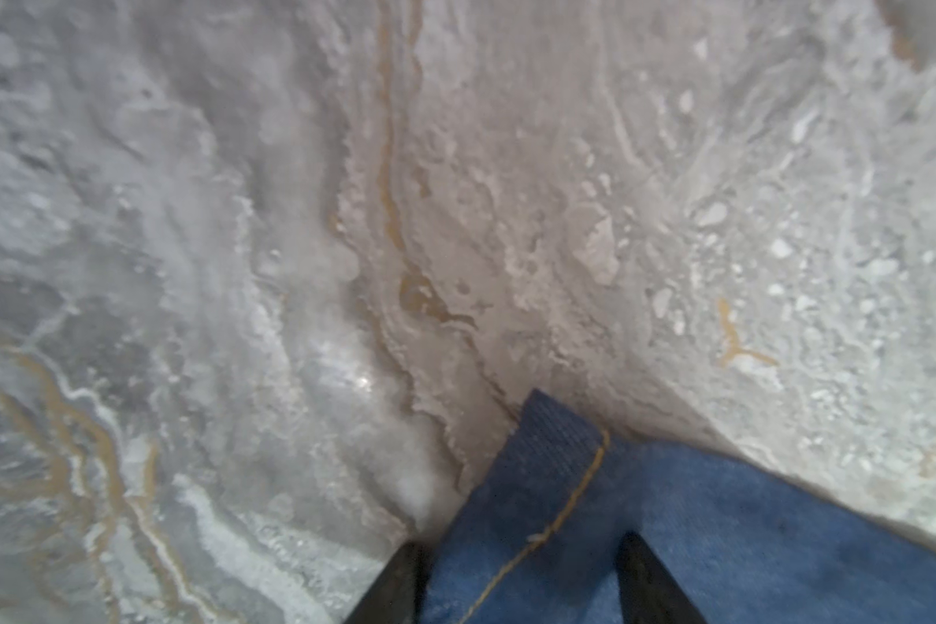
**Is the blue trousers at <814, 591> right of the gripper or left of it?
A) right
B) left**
A)

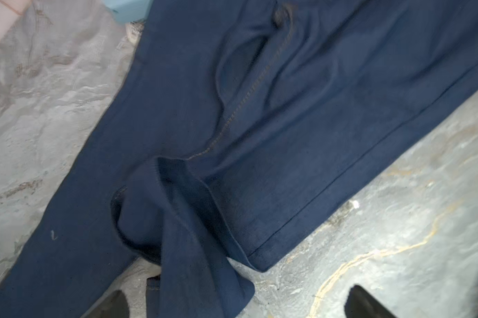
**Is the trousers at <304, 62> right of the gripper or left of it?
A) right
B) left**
A)

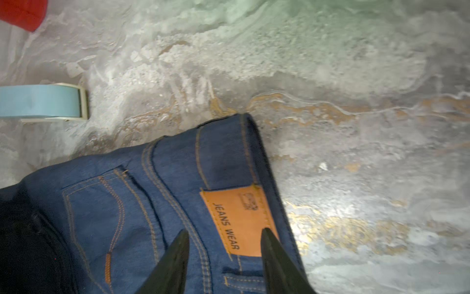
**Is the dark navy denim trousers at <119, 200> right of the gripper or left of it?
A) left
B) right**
A)

